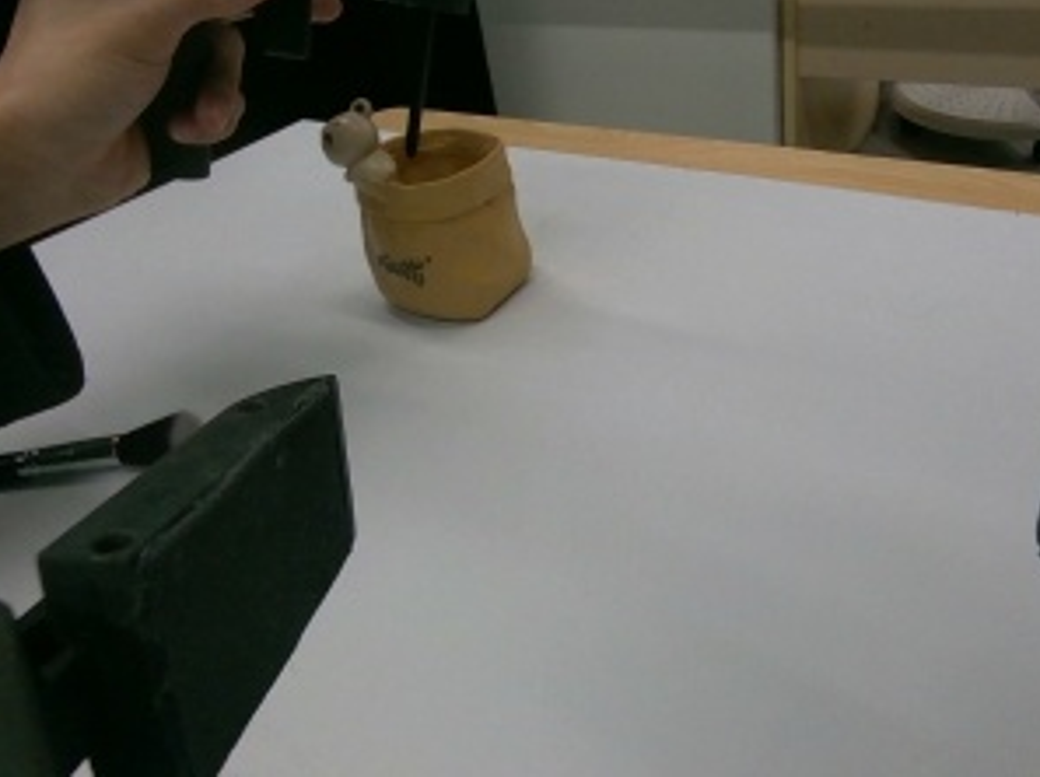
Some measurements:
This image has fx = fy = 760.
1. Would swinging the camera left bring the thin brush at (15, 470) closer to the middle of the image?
yes
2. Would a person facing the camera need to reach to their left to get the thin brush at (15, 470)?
no
